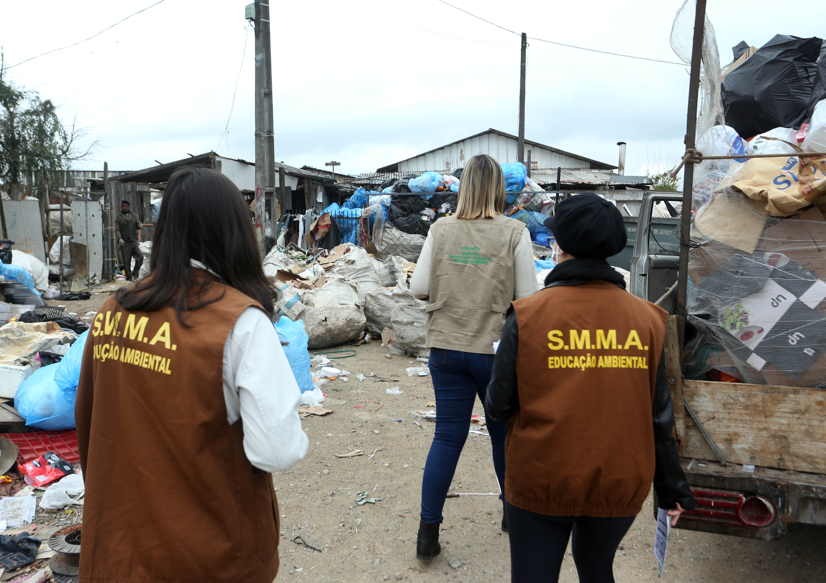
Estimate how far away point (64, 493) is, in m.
3.182
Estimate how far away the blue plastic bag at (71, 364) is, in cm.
358.8
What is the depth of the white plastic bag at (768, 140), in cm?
262.7
